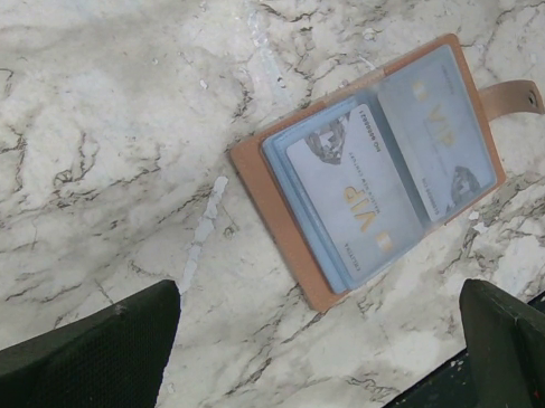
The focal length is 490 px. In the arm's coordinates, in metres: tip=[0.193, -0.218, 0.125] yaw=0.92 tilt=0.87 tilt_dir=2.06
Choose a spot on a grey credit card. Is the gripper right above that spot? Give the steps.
Grey credit card: pixel (423, 94)
Where the gripper would land: (227, 244)
Offset right in the picture: about 0.113 m
Offset up in the picture: about 0.083 m
Picture right, in the arm's axes = (cos(yaw), sin(yaw)) = (cos(0.92), sin(0.92)) = (0.606, 0.796)
Picture up, in the arm's axes = (-sin(yaw), cos(yaw)) = (-0.796, 0.606)
Move = offset right * picture right + offset up * picture up = 0.113 * (0.606, 0.796) + 0.083 * (-0.796, 0.606) = (0.002, 0.140) m
Target = tip + move = (0.193, -0.218) + (0.002, 0.140) = (0.195, -0.078) m
Distance to move = sqrt(0.002^2 + 0.140^2) = 0.140 m
Lined up (within 0.02 m)? 0.140 >= 0.02, so no
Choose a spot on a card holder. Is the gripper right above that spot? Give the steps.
Card holder: pixel (367, 168)
Where the gripper would land: (227, 244)
Offset right in the picture: about 0.076 m
Offset up in the picture: about 0.040 m
Picture right, in the arm's axes = (cos(yaw), sin(yaw)) = (cos(0.92), sin(0.92)) = (0.606, 0.796)
Picture up, in the arm's axes = (-sin(yaw), cos(yaw)) = (-0.796, 0.606)
Move = offset right * picture right + offset up * picture up = 0.076 * (0.606, 0.796) + 0.040 * (-0.796, 0.606) = (0.014, 0.085) m
Target = tip + move = (0.193, -0.218) + (0.014, 0.085) = (0.207, -0.133) m
Distance to move = sqrt(0.014^2 + 0.085^2) = 0.086 m
Lined up (within 0.02 m)? 0.086 >= 0.02, so no
